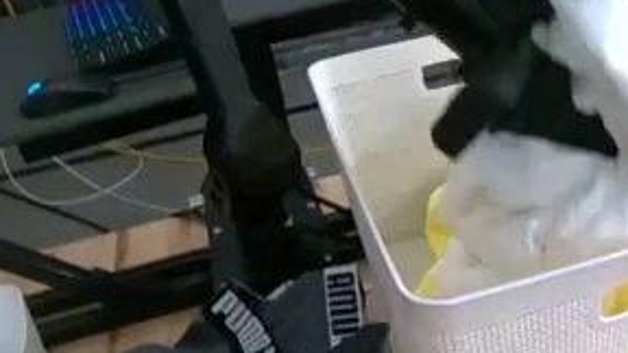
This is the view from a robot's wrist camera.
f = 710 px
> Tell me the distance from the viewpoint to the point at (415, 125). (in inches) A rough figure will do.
27 inches
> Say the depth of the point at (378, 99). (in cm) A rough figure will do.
68 centimeters
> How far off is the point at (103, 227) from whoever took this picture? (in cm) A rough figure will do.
256 centimeters
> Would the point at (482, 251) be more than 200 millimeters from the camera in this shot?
Yes
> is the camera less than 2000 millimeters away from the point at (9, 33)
Yes
